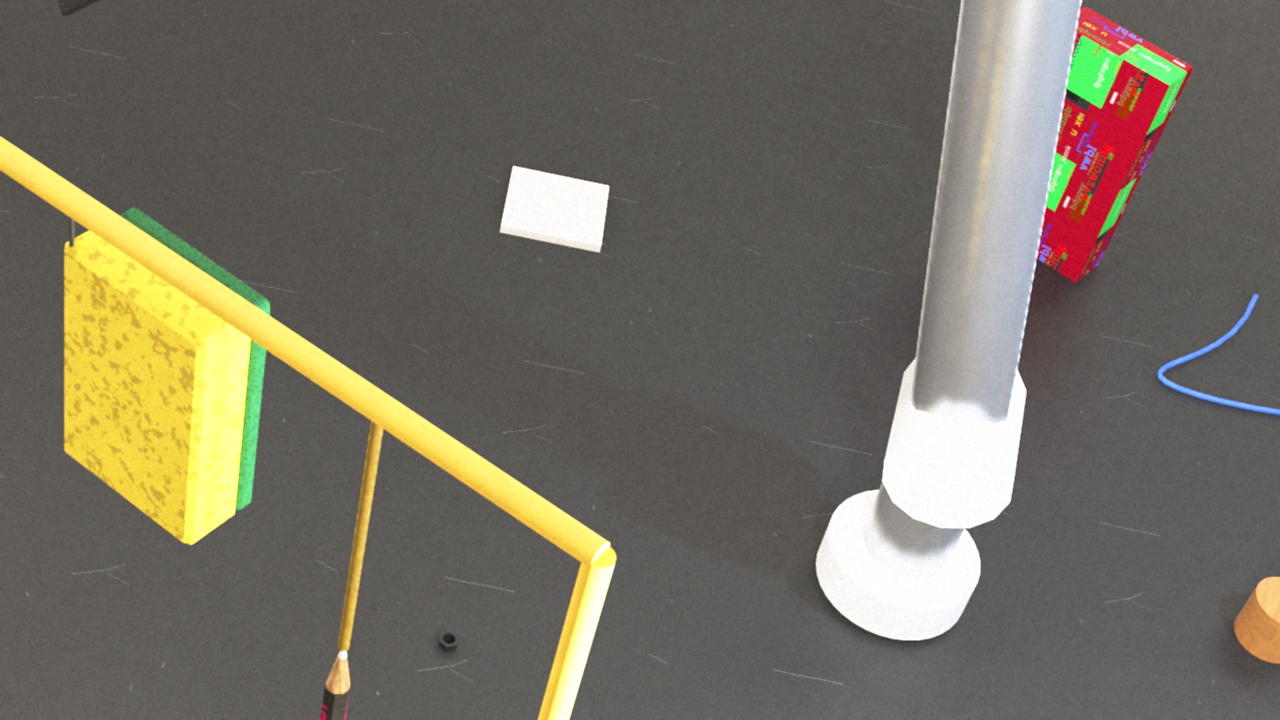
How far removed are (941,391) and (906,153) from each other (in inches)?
19.26

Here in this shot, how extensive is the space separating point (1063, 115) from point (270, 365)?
0.561m

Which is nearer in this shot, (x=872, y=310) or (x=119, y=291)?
(x=119, y=291)

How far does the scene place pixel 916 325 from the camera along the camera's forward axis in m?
1.240

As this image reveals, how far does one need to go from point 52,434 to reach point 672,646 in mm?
360

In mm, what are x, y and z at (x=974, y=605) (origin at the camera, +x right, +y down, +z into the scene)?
(193, 141, 1062)

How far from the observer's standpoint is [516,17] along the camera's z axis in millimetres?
1418

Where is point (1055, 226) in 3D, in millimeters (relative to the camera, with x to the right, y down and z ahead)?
(293, -94, 1302)

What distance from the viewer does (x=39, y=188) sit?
50.2 cm

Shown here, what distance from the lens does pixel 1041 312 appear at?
4.197 ft

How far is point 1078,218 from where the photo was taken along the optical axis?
4.222ft

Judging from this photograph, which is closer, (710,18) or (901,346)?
(901,346)

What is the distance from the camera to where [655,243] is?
4.094ft

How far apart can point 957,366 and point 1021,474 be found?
0.840 ft

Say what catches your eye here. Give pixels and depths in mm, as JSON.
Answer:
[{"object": "box", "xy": [1104, 138], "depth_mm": 1246}, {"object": "tile", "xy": [555, 209], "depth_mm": 1244}]

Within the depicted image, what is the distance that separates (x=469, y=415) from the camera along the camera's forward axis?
109.2cm

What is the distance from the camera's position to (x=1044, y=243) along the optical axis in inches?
51.73

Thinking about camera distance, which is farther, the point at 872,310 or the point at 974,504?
the point at 872,310
